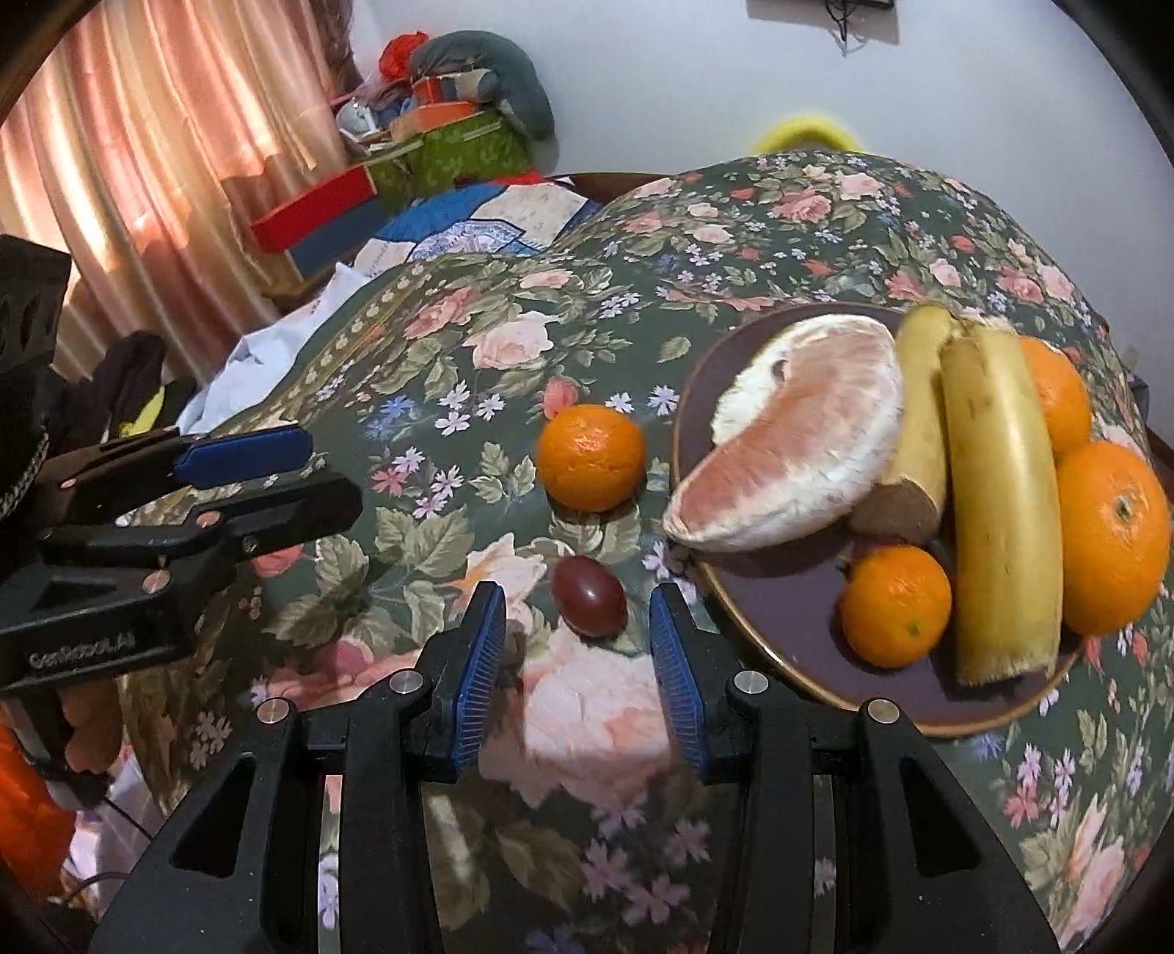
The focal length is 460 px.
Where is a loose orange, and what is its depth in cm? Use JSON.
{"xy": [590, 458], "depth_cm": 14.2}
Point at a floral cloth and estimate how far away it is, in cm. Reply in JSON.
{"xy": [471, 381], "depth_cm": 20.5}
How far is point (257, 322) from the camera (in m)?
1.178
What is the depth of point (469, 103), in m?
1.066
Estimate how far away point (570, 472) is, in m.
0.144
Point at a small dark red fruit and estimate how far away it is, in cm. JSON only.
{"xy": [588, 594], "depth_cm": 12.6}
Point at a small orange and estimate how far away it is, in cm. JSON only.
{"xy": [894, 606], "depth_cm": 9.2}
